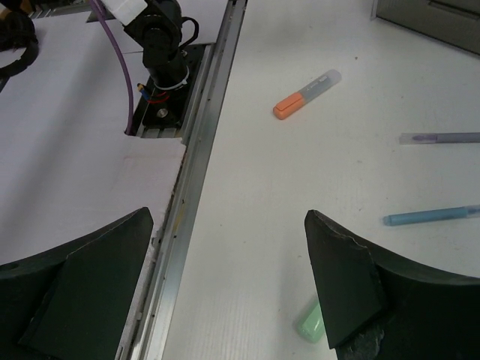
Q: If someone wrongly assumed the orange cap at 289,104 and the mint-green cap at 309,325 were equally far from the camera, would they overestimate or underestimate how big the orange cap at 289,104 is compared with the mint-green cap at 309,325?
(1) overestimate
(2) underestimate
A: (2)
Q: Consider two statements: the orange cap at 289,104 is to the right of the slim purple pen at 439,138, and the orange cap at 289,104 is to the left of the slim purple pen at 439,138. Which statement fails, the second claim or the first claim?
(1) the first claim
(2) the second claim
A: (1)
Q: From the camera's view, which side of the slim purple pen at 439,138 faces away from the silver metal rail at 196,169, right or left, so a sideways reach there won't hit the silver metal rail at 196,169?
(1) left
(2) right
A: (2)
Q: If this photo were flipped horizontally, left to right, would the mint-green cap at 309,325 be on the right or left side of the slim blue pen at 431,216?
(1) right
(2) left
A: (1)
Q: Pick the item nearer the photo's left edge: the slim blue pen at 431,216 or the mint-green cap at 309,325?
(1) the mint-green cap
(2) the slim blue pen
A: (1)
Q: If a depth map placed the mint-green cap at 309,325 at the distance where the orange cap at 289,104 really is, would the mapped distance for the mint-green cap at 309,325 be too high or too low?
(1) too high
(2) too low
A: (1)
